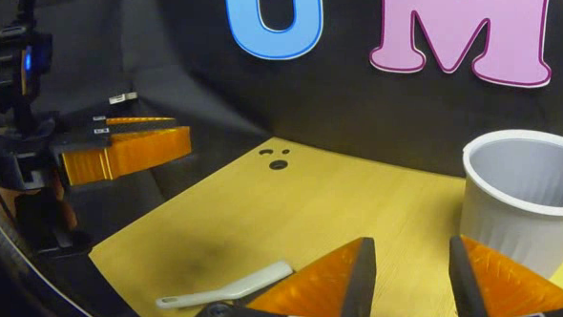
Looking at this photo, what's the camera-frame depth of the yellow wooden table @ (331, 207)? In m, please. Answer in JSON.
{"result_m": 0.733}
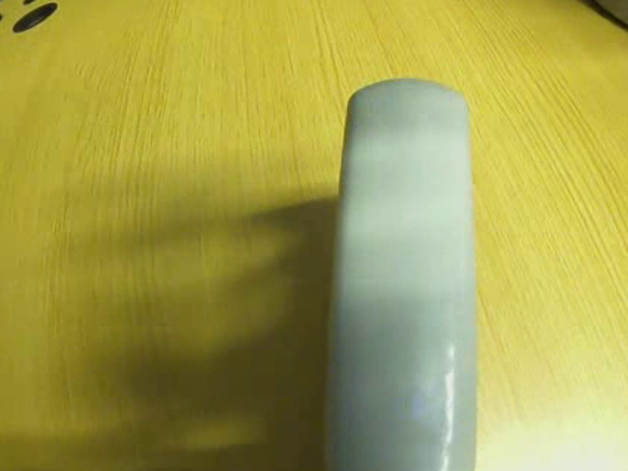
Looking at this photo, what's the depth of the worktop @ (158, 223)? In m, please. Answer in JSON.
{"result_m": 0.191}
